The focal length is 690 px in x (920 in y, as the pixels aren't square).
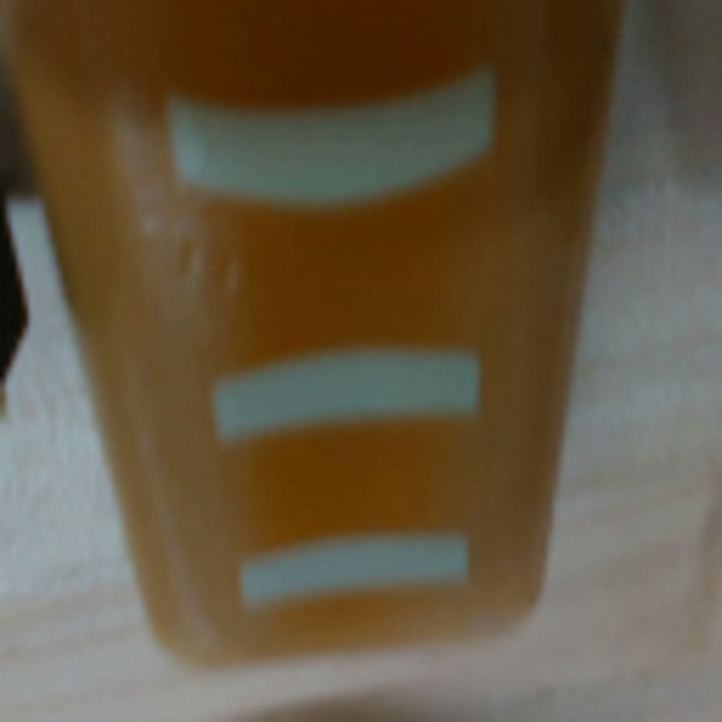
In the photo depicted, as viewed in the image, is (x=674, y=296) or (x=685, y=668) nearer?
(x=674, y=296)

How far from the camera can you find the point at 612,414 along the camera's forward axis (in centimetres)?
8.5

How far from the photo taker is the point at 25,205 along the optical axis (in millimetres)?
68

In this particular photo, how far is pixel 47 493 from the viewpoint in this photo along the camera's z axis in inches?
3.38

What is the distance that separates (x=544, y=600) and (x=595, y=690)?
21 millimetres

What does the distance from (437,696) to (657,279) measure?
0.206 ft

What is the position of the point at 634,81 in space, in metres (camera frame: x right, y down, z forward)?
(0.025, -0.019, 0.063)

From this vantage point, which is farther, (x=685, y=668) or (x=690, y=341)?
(x=685, y=668)

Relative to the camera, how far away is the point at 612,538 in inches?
3.78

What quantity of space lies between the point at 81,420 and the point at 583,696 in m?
0.084

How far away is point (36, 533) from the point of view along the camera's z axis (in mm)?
89

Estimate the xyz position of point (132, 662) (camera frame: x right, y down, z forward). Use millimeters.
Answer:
(-34, 33, 103)

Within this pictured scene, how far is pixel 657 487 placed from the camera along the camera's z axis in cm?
9.2

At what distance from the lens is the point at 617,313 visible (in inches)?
3.02

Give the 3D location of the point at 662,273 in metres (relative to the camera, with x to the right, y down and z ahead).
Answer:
(0.032, -0.007, 0.074)

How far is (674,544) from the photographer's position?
0.097 m

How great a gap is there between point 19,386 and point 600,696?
0.094m

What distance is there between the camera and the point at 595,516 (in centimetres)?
9.4

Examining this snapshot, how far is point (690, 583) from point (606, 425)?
0.100ft

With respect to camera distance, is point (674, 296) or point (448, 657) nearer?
point (674, 296)
